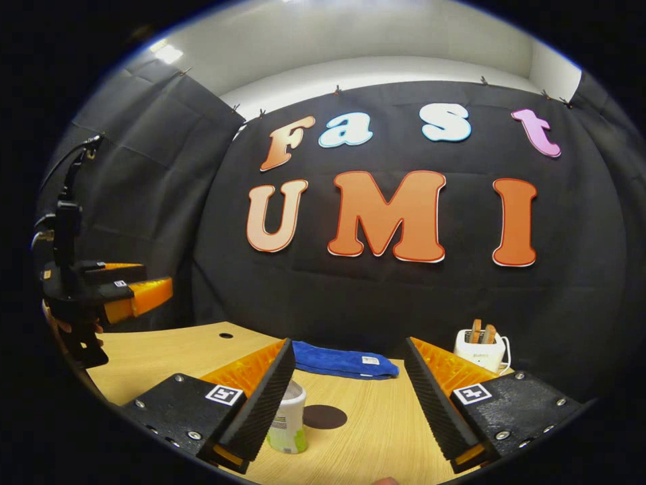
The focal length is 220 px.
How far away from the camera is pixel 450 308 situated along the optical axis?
479mm

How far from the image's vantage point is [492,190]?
0.46 metres

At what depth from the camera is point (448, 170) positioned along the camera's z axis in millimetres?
532

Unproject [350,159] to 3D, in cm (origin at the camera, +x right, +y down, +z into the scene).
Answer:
(9.1, -32.5, 70.0)

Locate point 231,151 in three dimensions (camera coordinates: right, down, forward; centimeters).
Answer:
(-58.4, -63.7, 115.6)

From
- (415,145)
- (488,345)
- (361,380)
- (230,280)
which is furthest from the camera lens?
(230,280)

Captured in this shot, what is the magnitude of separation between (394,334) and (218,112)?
67.89 inches

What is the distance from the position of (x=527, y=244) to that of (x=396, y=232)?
0.39 m

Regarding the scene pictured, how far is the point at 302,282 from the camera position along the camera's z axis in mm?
689

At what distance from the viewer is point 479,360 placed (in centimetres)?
28.7

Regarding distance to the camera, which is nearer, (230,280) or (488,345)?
(488,345)

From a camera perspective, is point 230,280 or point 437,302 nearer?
point 437,302

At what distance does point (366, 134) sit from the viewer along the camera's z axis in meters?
0.70

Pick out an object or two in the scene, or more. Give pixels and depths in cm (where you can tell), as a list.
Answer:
- wooden table (379,431)
- dark round coaster (324,417)
- white bottle (287,417)
- blue cloth (342,362): 50.7 cm

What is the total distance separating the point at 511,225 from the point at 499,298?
224 millimetres

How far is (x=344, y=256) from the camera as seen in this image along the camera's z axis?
2.088 feet

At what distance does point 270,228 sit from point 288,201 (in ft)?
0.43

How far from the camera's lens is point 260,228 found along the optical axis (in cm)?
82.2
